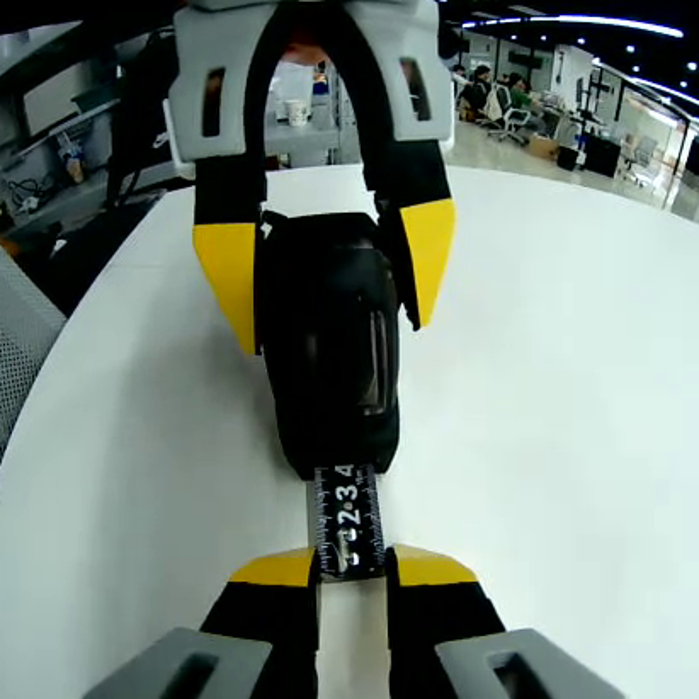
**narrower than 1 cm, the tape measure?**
No

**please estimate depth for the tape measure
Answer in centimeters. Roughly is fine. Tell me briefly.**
The tape measure sits about 13 cm away.

